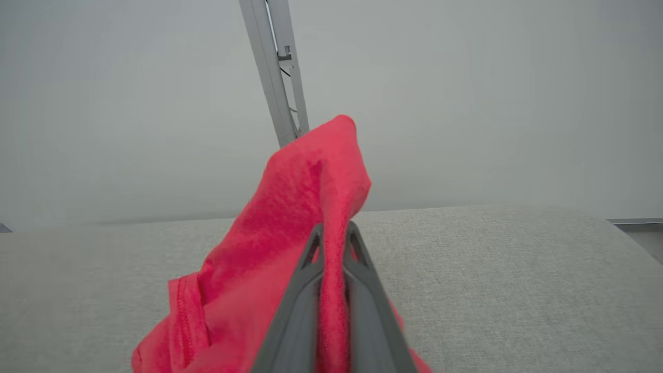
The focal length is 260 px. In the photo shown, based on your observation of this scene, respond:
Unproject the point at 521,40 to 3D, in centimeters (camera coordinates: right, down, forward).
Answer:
(31.3, -23.6, 40.3)

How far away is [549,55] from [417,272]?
442 mm

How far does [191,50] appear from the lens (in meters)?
0.43

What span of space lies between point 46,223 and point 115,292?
79.2 cm

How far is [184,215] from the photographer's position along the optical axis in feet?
2.27

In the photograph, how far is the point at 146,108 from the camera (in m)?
0.50

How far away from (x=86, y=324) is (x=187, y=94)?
397 millimetres

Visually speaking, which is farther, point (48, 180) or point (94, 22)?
point (48, 180)

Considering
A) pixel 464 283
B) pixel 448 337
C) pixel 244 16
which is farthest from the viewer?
pixel 244 16

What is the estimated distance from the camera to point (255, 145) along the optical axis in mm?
553

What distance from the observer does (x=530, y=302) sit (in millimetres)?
227

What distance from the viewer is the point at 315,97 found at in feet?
1.61

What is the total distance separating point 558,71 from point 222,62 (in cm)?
58.5

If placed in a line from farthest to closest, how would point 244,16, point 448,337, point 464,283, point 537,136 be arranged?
point 537,136 > point 244,16 > point 464,283 > point 448,337

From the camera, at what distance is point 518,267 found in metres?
0.26

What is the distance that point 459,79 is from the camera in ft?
1.48

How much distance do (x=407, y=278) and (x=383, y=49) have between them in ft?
1.21

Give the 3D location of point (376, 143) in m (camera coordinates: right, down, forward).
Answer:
(0.101, -0.091, 0.548)

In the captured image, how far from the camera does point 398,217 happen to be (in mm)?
330

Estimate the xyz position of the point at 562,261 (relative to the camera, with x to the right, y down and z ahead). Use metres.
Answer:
(0.245, 0.080, 0.260)

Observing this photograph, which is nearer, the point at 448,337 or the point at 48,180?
the point at 448,337

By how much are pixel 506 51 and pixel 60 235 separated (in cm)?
74.6
